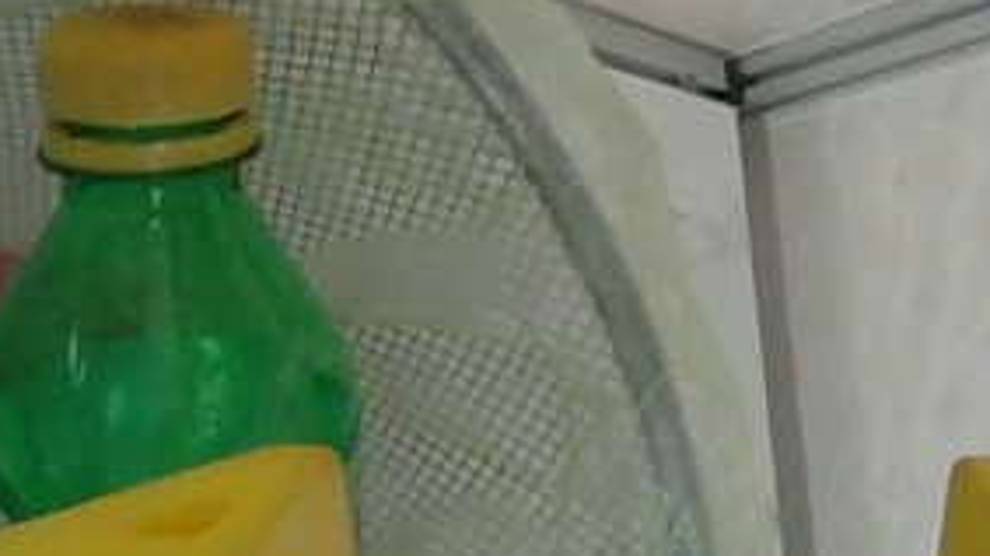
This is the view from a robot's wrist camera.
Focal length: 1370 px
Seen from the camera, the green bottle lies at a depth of 199 mm.
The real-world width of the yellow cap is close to 29 mm.
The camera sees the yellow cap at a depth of 196 mm.
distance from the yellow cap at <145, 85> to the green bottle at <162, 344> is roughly 38 mm
